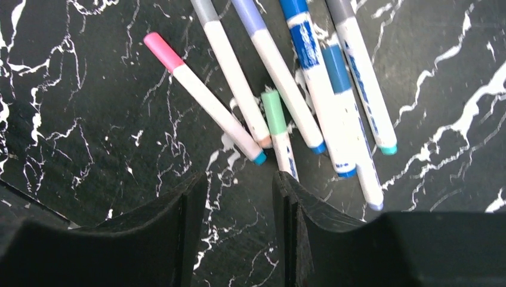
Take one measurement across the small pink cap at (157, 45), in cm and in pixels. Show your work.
Real size: about 2.9 cm
Opposite edges: (148, 34), (176, 66)
Size in the image = sqrt((176 - 148)^2 + (66 - 34)^2) = 43 px
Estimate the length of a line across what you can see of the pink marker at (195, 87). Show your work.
Real size: about 12.4 cm
Opposite edges: (147, 34), (263, 161)
Size in the image = sqrt((263 - 147)^2 + (161 - 34)^2) = 172 px
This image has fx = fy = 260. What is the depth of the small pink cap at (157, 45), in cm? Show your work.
Distance from the camera = focal length * real size / size in the image = 260 * 2.9 / 43 = 17.5 cm
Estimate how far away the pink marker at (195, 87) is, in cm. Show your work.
Distance from the camera = focal length * real size / size in the image = 260 * 12.4 / 172 = 18.7 cm
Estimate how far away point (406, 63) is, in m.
0.165
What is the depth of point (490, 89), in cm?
16.2
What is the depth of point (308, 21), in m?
0.157
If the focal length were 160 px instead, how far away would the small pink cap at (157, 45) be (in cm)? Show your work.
Distance from the camera = focal length * real size / size in the image = 160 * 2.9 / 43 = 10.8 cm
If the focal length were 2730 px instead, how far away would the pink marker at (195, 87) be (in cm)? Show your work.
Distance from the camera = focal length * real size / size in the image = 2730 * 12.4 / 172 = 196.8 cm
